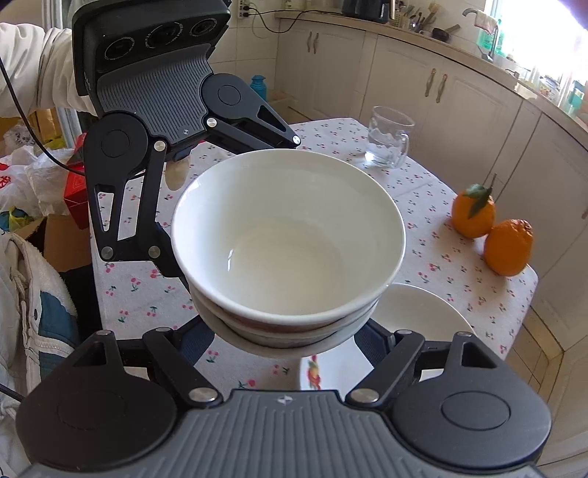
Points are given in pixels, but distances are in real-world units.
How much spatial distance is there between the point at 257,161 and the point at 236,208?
28 millimetres

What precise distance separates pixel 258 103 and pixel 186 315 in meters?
0.20

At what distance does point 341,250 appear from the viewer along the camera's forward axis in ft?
0.48

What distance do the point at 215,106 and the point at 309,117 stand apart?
66.96 inches

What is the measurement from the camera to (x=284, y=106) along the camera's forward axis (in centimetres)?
169.1

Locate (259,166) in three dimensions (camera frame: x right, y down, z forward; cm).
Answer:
(-1.4, -4.7, 14.5)

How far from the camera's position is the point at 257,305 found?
0.13 meters

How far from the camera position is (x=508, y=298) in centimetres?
30.0

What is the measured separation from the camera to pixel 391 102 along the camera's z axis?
110.3cm

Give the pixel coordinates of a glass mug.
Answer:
(388, 138)

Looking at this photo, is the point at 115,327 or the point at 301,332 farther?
the point at 115,327

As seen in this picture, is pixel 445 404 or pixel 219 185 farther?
pixel 219 185

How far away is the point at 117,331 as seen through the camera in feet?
0.74

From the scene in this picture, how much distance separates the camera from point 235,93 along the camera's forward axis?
0.556 ft

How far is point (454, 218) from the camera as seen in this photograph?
14.54 inches

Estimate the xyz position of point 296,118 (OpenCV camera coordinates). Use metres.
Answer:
(0.082, -0.930, 1.733)

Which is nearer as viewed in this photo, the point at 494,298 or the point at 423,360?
the point at 423,360

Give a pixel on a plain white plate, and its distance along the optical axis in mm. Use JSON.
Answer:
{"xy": [423, 313], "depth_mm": 244}

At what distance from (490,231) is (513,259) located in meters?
0.06
